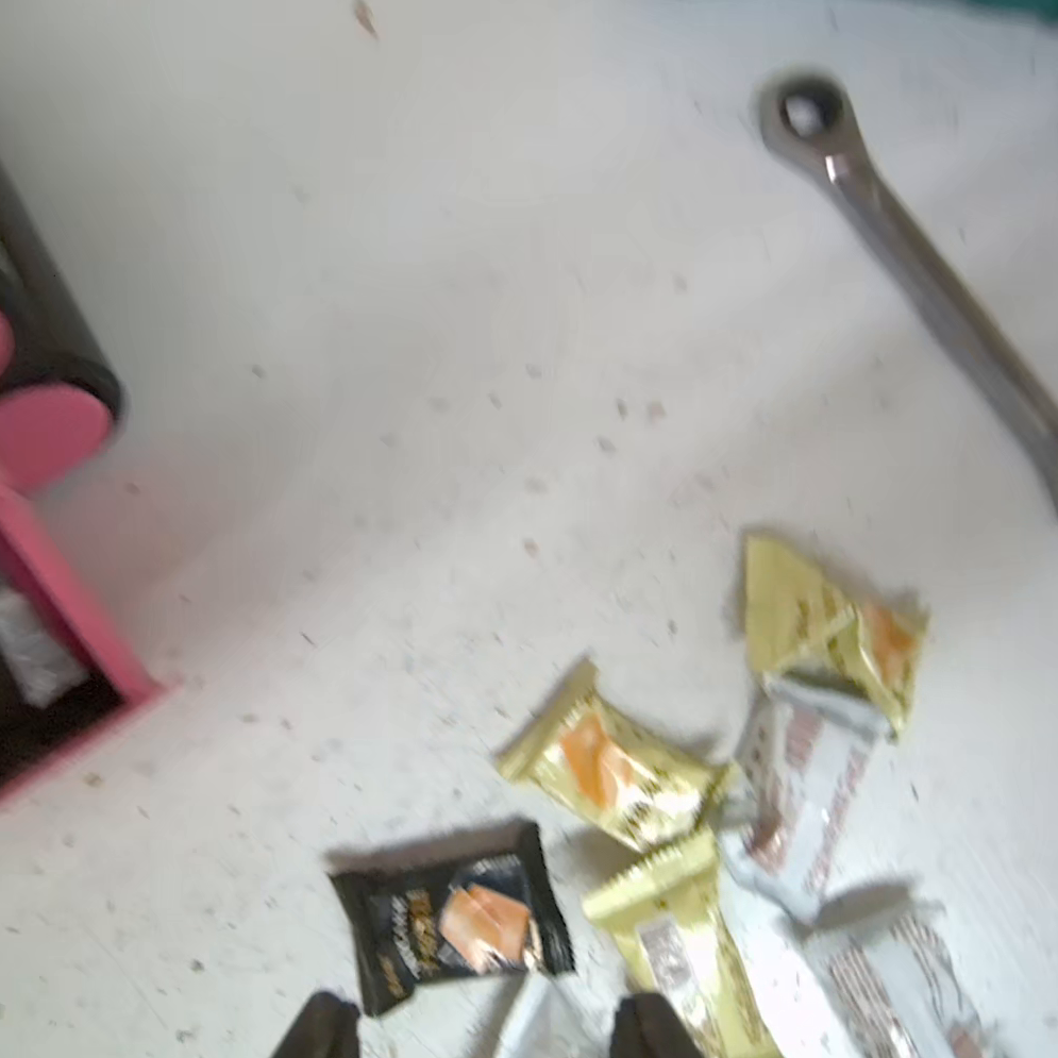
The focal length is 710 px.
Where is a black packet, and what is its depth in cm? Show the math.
Pixel: (451, 908)
Edges: (354, 937), (551, 892)
Apparent size = sqrt((551 - 354)^2 + (937 - 892)^2) = 202 px
Real size ≈ 7.5 cm
Depth = focal length * real size / apparent size = 710 * 7.5 / 202 = 26.4 cm
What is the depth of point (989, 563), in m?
0.293
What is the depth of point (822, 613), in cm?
26.1
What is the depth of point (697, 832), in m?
0.263
